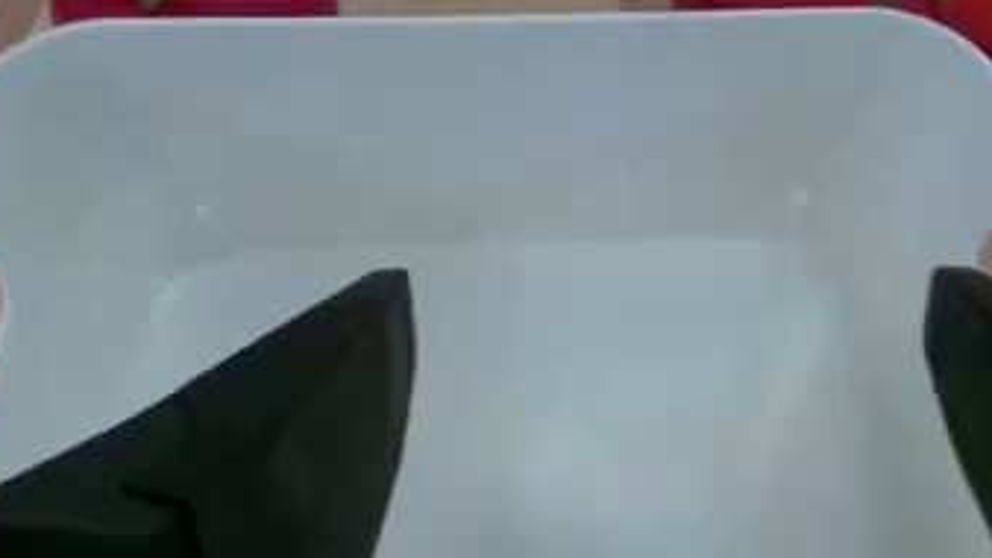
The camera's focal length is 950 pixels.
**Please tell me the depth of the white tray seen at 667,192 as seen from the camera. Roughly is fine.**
232 mm

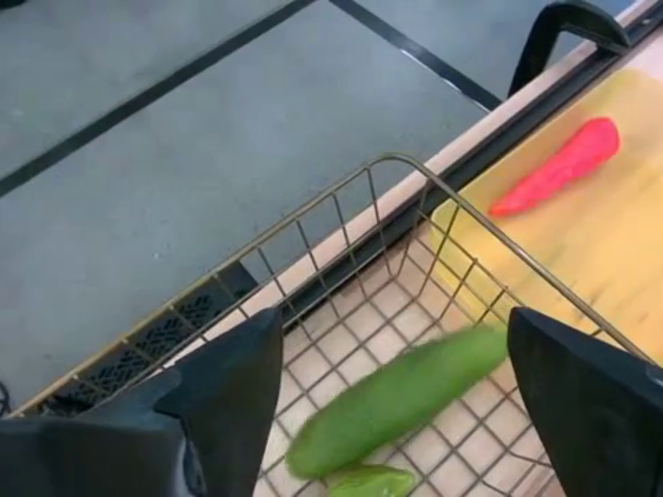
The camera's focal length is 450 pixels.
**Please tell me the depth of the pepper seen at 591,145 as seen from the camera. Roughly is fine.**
401 mm

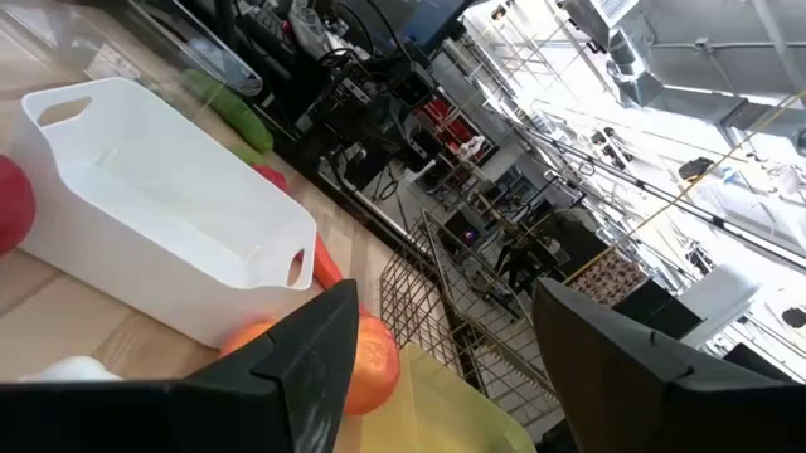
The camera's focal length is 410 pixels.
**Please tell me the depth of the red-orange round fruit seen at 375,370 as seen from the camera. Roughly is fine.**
320 mm

